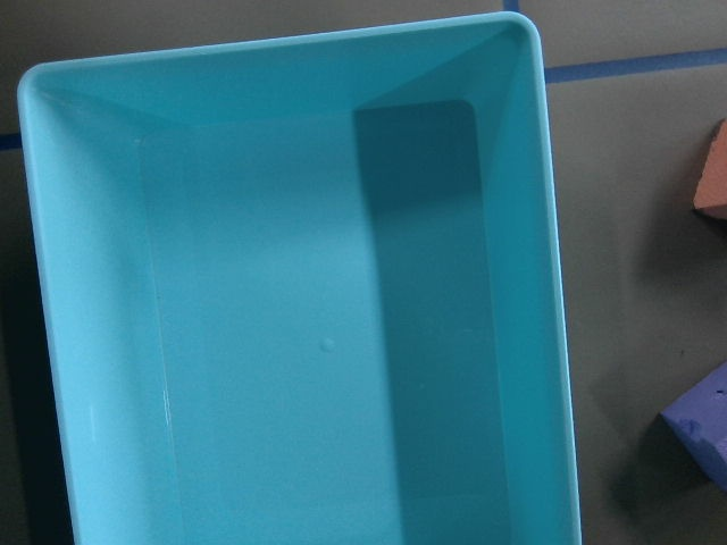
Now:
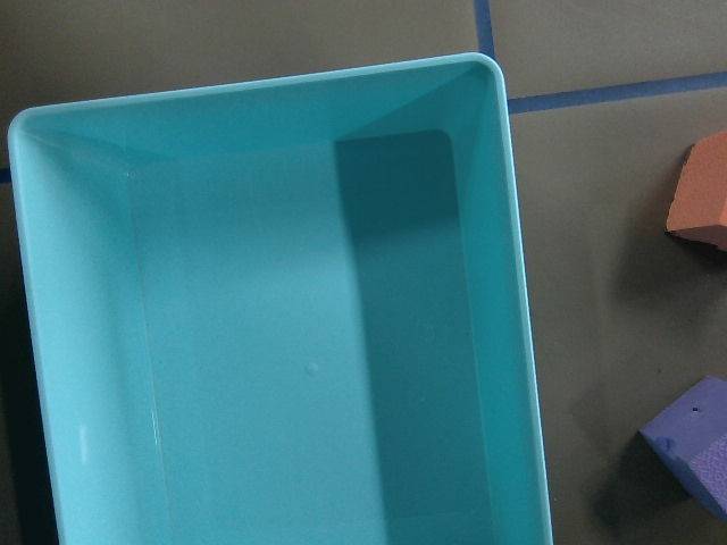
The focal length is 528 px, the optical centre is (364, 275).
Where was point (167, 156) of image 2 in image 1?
[180, 123]
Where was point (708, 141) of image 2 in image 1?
out of view
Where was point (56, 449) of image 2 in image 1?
[67, 420]
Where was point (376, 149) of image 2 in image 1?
[396, 119]
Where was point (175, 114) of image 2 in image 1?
[192, 74]
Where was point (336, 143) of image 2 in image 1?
[355, 112]
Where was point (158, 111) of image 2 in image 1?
[175, 71]
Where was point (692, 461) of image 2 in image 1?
[719, 443]
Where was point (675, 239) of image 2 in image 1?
[702, 216]
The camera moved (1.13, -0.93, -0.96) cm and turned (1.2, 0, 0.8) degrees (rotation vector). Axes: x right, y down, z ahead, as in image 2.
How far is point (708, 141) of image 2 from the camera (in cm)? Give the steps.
Same point in image 1: out of view, so can't triangulate
Depth ≈ 33.0 cm
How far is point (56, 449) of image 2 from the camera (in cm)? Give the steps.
Same point in image 1: (67, 420)
Lens distortion: small
Without the rotation = (67, 420) rotated by (-1.2, 0, -0.8) degrees = (67, 436)
Parallax in y = 436 - 449 = -13 px
Pixels from centre = 436 - 275 = 161 px
Depth = (focal length * move down - pixels from centre * move ahead) / parallax = (528 * (-0.93) - 161 * (-0.96)) / (-13) = (-491.04 - (-154.56)) / (-13) = -336.48 / (-13) = 25.9 cm
